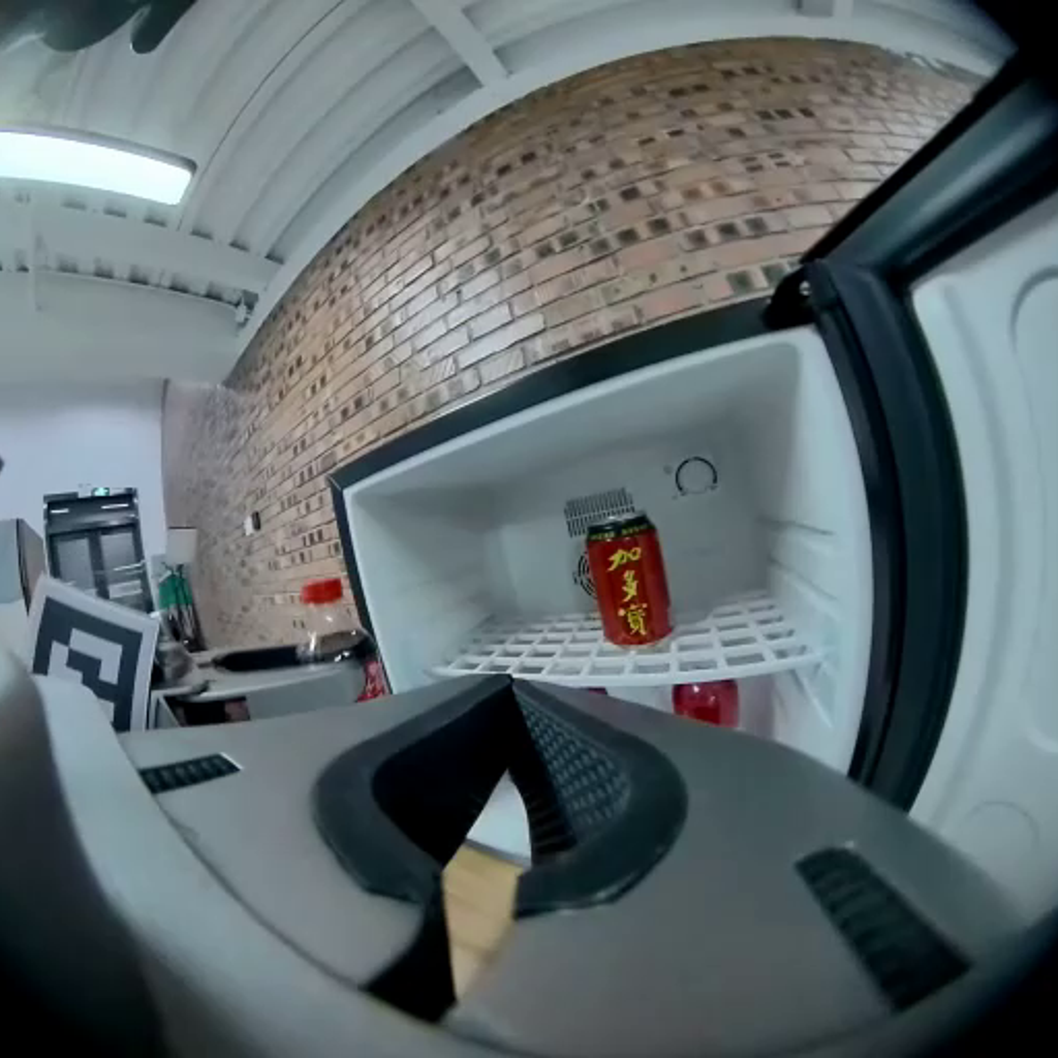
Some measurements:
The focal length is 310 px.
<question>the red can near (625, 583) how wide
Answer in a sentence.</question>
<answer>To grasp the red can near (625, 583), the gripper must open about 6.0cm.</answer>
